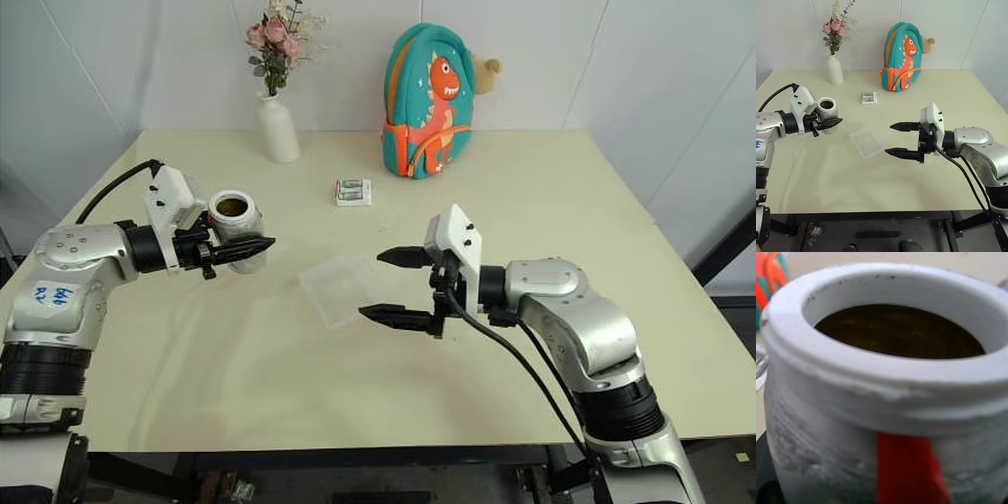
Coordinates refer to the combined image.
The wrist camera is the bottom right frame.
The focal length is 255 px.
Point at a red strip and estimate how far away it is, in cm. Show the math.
Pixel: (912, 492)
Edge pixels: (877, 488), (947, 490)
Size in the image = √((947 - 877)² + (490 - 488)²) = 70 px
True size ≈ 1.6 cm
Depth = focal length × true size / size in the image = 255 × 1.6 / 70 = 5.8 cm
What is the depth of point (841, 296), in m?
0.065
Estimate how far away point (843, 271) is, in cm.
6.4
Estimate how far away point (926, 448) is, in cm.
5.5
